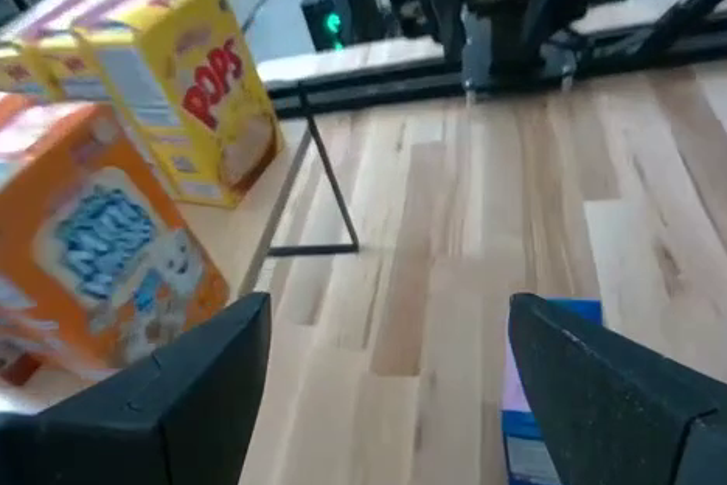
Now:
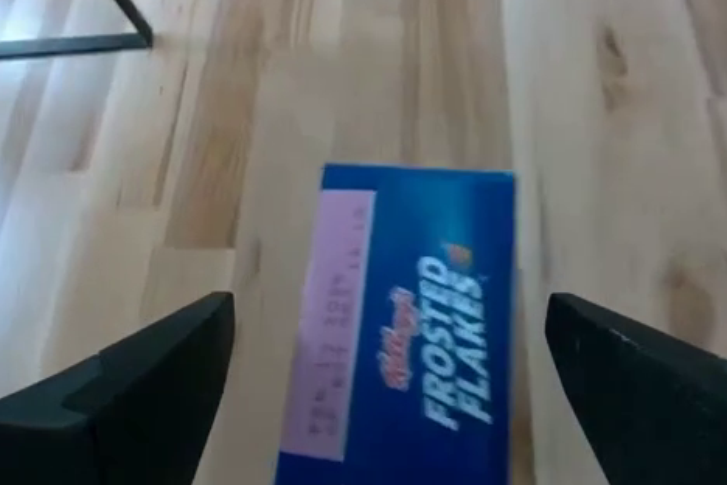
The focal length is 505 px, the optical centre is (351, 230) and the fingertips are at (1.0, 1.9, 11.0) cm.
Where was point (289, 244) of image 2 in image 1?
[456, 377]
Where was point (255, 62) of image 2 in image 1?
[426, 264]
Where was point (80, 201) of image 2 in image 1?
[312, 344]
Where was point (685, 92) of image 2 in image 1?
[724, 285]
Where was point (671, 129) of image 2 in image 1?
[717, 309]
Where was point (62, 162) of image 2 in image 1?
[301, 319]
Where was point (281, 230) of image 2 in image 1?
[450, 367]
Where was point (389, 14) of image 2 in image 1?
[513, 235]
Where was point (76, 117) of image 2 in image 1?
[309, 292]
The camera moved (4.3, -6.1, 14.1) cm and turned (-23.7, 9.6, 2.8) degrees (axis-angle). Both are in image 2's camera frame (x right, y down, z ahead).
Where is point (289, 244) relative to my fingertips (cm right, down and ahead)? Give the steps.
Same point in image 1: (456, 377)
Lens distortion: small
With the camera's turn undone = (456, 377) rotated by (23.7, -9.6, -2.8) degrees = (369, 160)
Parallax in y = 160 − 244 = -84 px
Pixels from centre = 160 − 230 = -70 px
Depth = (focal length × move down − pixels from centre × move ahead) ÷ parallax = (505 × (-6.1) − (-70) × 14.1) ÷ (-84) = (-3080.5 − (-987)) ÷ (-84) = -2093.5 ÷ (-84) = 24.9 cm
Right of the camera = (x − centre x) × depth ÷ focal length = (289 − 351) × 24.9 ÷ 505 = -3.1 cm
Down from the camera = (y − centre y) × depth ÷ focal length = (244 − 230) × 24.9 ÷ 505 = 0.7 cm
Offset = (right, down, depth) − fingertips = (-3.1, 0.7, 24.9) − (1.0, 1.9, 11.0) = (-4.1, -1.2, 13.9) cm
Between the fingers? no
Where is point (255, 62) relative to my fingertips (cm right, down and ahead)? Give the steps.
Same point in image 1: (426, 264)
Lens distortion: small
With the camera's turn undone = (426, 264) rotated by (23.7, -9.6, -2.8) degrees = (338, 46)
Parallax in x = 338 − 255 = 83 px
Pixels from centre = 338 − 351 = -13 px
Depth = (focal length × move right − pixels from centre × move ahead) ÷ parallax = (505 × 4.3 − (-13) × 14.1) ÷ 83 = (2171.5 − (-183.3)) ÷ 83 = 2354.8 ÷ 83 = 28.4 cm
Right of the camera = (x − centre x) × depth ÷ focal length = (255 − 351) × 28.4 ÷ 505 = -5.4 cm
Down from the camera = (y − centre y) × depth ÷ focal length = (62 − 230) × 28.4 ÷ 505 = -9.4 cm
Offset = (right, down, depth) − fingertips = (-5.4, -9.4, 28.4) − (1.0, 1.9, 11.0) = (-6.4, -11.3, 17.4) cm
Between the fingers? no
